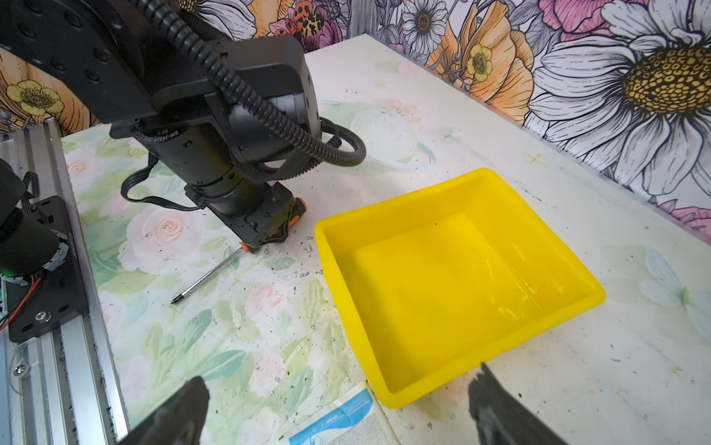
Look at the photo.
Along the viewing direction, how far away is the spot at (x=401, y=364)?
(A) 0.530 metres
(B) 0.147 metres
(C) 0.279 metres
C
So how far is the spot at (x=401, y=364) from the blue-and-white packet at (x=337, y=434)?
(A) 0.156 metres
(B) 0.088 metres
B
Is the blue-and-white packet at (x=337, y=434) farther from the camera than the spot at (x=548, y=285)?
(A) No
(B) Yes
A
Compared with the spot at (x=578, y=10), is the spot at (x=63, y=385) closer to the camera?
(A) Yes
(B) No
A
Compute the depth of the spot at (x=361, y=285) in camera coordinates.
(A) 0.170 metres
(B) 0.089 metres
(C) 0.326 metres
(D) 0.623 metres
C
